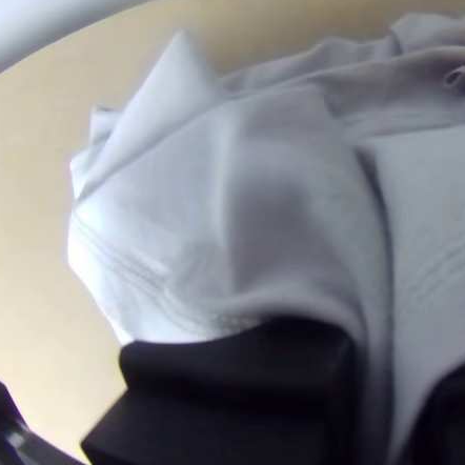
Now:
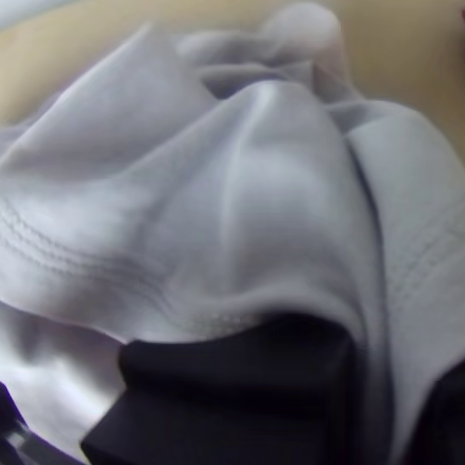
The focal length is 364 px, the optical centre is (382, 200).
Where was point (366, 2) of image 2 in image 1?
out of view
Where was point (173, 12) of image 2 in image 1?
out of view
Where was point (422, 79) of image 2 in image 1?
out of view
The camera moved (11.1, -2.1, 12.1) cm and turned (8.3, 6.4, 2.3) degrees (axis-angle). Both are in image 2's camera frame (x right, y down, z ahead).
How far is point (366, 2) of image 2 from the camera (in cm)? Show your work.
Match in image 1: out of view, so can't triangulate
Depth ≈ 29.5 cm
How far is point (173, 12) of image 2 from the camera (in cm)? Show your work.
Match in image 1: out of view, so can't triangulate
Depth ≈ 20.4 cm
